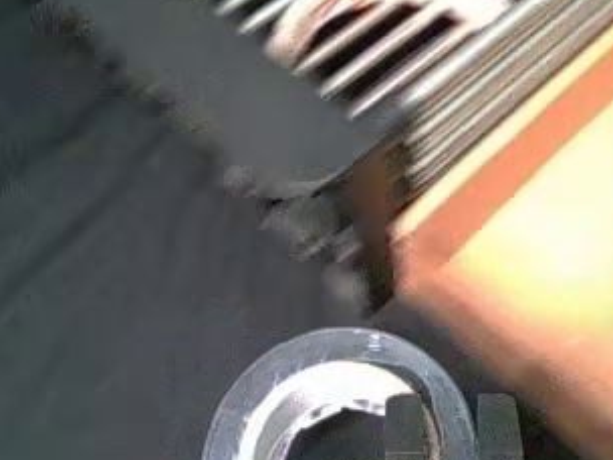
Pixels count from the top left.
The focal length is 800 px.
Q: camera to the spot at column 43, row 170 longer than camera to the spot at column 430, row 196?
A: yes
Q: What's the range from the camera to the spot at column 218, row 174? Use cm.
A: approx. 29.9 cm
Q: Which has the lower depth value, the spot at column 493, row 166 or the spot at column 105, row 283?
A: the spot at column 493, row 166
Q: how far is it the spot at column 493, row 166 to the spot at column 430, row 196
Use cm.
A: approx. 2.6 cm
Q: If I'm looking through this camera, how far away is the spot at column 119, row 440? Use cm.
A: approx. 25.4 cm
